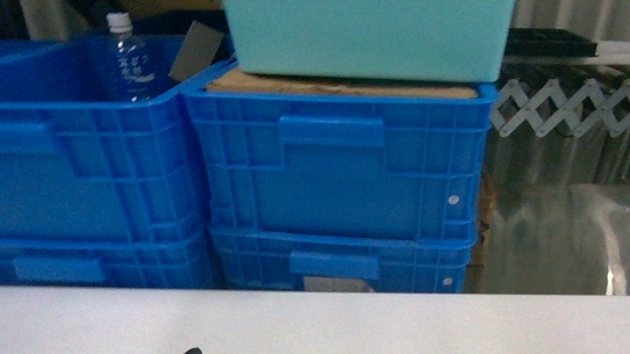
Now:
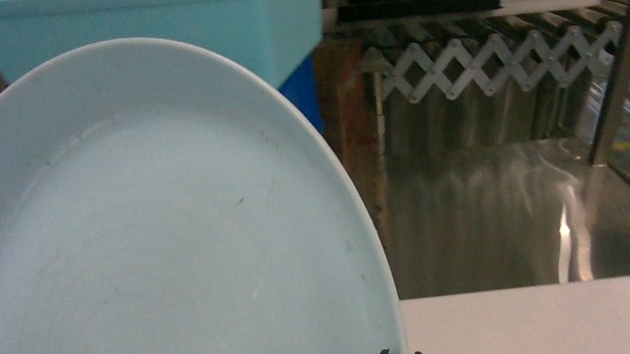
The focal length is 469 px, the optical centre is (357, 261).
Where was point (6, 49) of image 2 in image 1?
[237, 21]
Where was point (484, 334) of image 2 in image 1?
out of view
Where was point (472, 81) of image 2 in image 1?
[562, 122]
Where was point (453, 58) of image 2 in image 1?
[548, 97]
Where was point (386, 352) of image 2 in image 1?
on the gripper
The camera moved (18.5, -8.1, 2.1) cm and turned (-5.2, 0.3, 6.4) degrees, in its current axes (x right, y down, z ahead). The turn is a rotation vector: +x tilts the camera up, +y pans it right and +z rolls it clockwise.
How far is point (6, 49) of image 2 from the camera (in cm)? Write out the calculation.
In image 1: (237, 21)
Lens distortion: small
With the camera's turn undone = (237, 21) rotated by (5.2, -0.3, -6.4) degrees = (198, -20)
Parallax in x = 198 − 6 = 192 px
Pixels from centre = 198 − 357 = -159 px
Depth = (focal length × move right − pixels from centre × move ahead) / parallax = (469 × 18.5 − (-159) × 2.1) / 192 = (8676.5 − (-333.9)) / 192 = 9010.4 / 192 = 46.9 cm
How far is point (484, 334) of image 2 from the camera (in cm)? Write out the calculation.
In image 1: out of view, so can't triangulate
Estimated depth ≈ 47.6 cm
